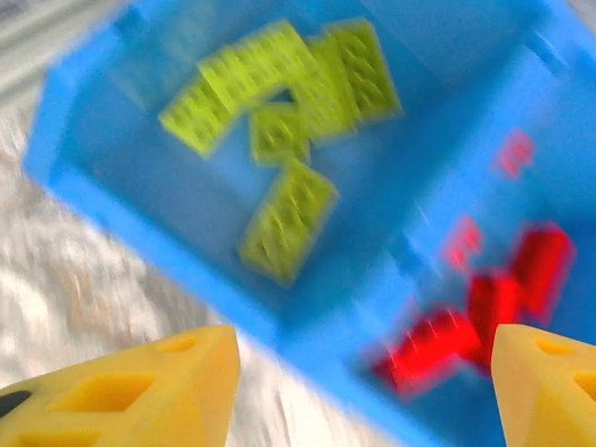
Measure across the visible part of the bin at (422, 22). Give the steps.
Physical span: about 24.3 cm
Opposite edges: (252, 338), (590, 35)
Span in pixels = sqrt((590 - 252)^2 + (338 - 35)^2) = 454 px
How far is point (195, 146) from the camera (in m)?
0.260
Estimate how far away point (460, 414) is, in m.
0.306
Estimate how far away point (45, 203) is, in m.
0.240
